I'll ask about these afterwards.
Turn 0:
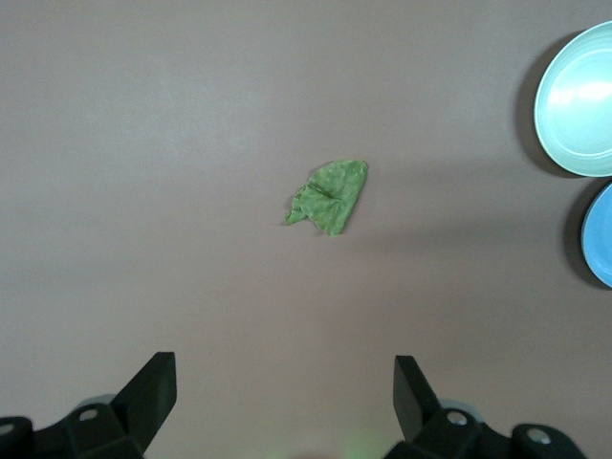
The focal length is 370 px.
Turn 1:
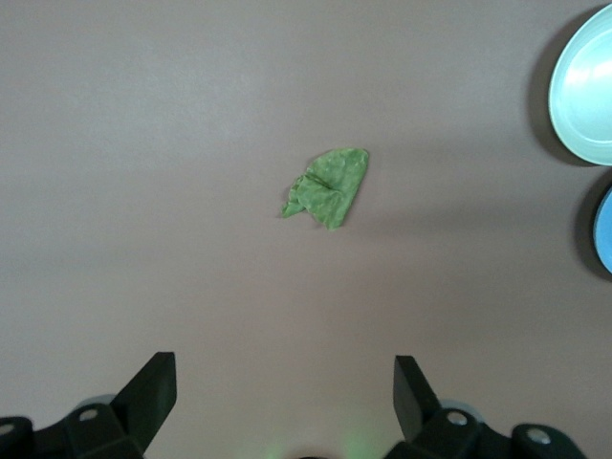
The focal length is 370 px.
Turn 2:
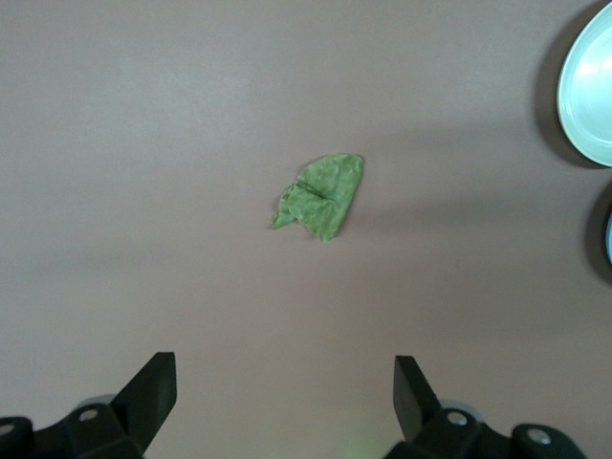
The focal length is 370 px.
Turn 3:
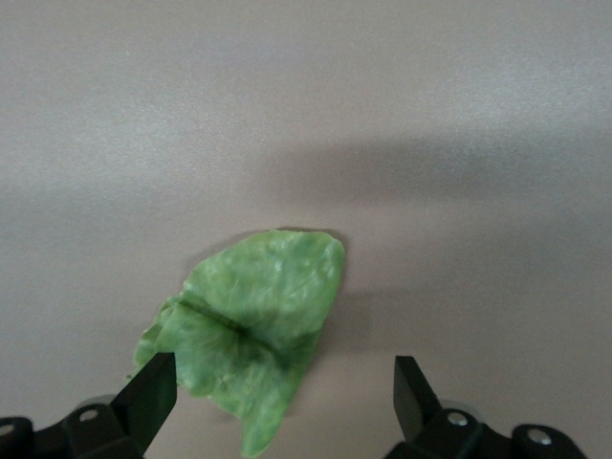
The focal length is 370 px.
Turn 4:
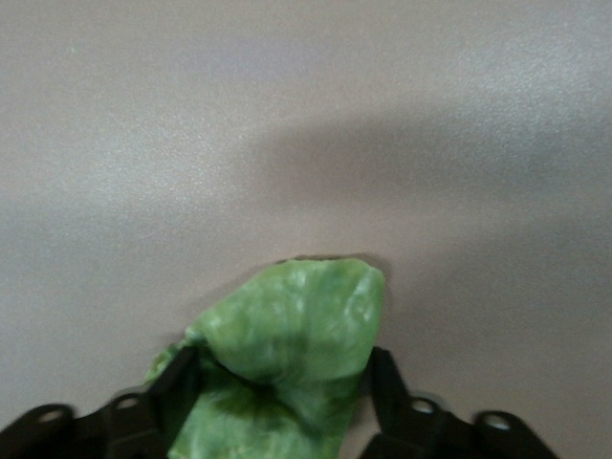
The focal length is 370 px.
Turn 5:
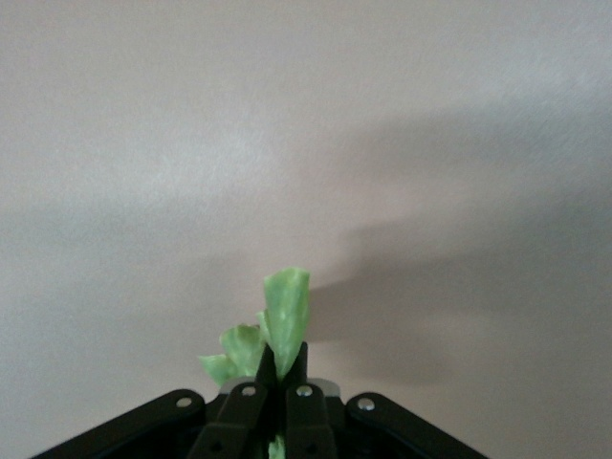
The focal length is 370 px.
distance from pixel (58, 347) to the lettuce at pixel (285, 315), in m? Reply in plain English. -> The straight-line distance between pixel (58, 347) and the lettuce at pixel (285, 315) is 0.21 m.
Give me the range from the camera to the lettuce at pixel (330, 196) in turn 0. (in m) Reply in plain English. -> The lettuce at pixel (330, 196) in turn 0 lies at roughly 0.54 m from the camera.
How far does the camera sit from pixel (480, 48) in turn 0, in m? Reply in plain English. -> Pixel (480, 48) in turn 0 has a depth from the camera of 0.50 m.
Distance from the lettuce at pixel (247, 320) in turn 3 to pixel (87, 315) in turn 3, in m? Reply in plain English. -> Measured in 3D, the distance from pixel (87, 315) in turn 3 to the lettuce at pixel (247, 320) in turn 3 is 0.09 m.
